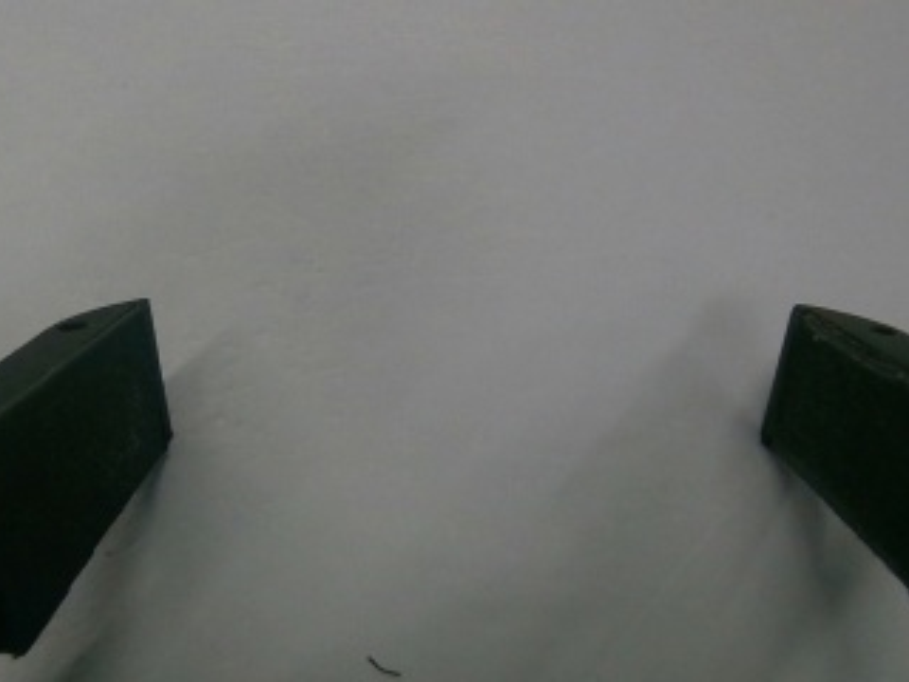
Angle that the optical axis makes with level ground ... 66°
